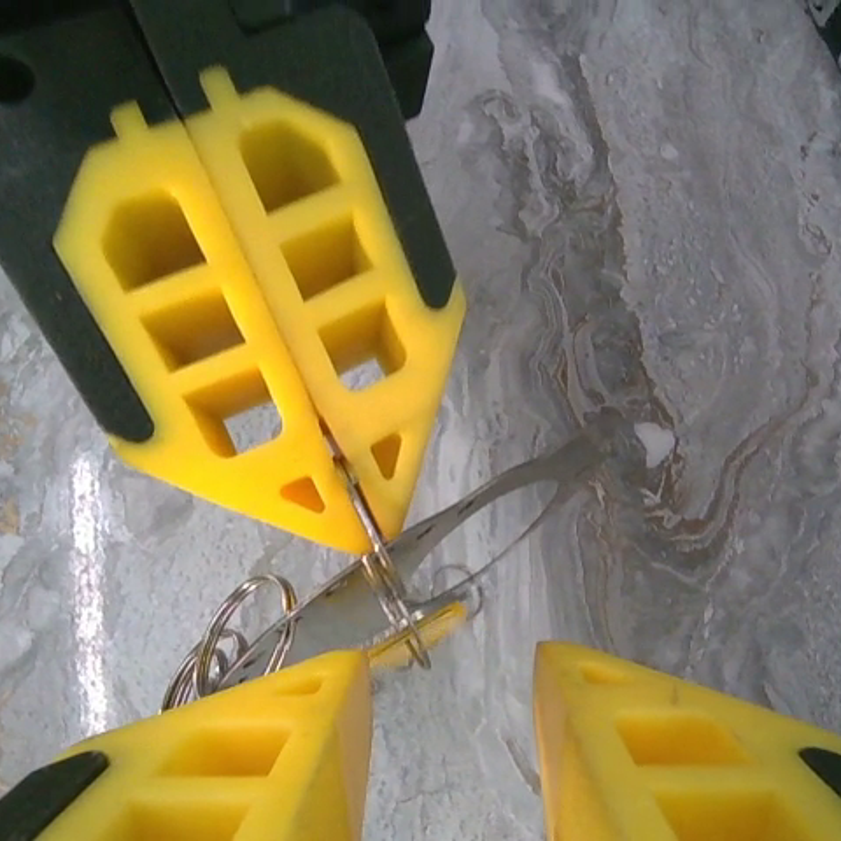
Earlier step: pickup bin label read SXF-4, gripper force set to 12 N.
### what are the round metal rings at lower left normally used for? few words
Holding keys together

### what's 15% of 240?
It's 36

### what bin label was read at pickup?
The pickup bin label was SXF-4.

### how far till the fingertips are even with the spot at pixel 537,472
About 19 cm.

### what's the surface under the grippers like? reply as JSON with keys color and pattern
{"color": "grey", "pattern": "marbled"}

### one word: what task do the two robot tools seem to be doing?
Handover

